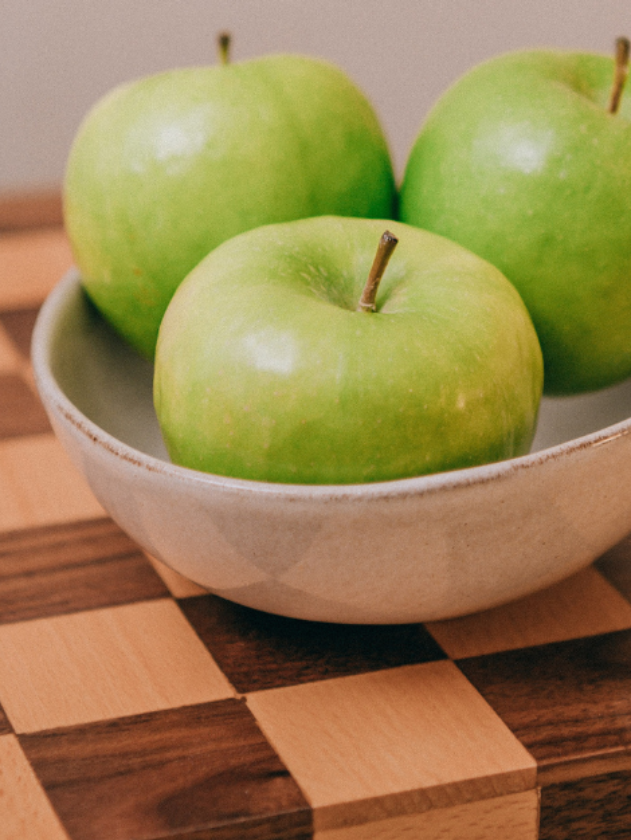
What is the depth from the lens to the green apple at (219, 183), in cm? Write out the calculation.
Opposite edges: (76, 263), (363, 92)
Physical span across the view ≈ 10.5 cm
Apparent span = sqrt((363 - 76)^2 + (263 - 92)^2) = 334 px
Focal length ≈ 1640 px
Depth = focal length * physical span / apparent span = 1640 * 10.5 / 334 = 51.6 cm
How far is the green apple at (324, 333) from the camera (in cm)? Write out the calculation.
Opposite edges: (155, 348), (540, 348)
Physical span across the view ≈ 10.0 cm
Apparent span = 540 - 155 = 385 px
Depth = focal length * physical span / apparent span = 1640 * 10.0 / 385 = 42.6 cm
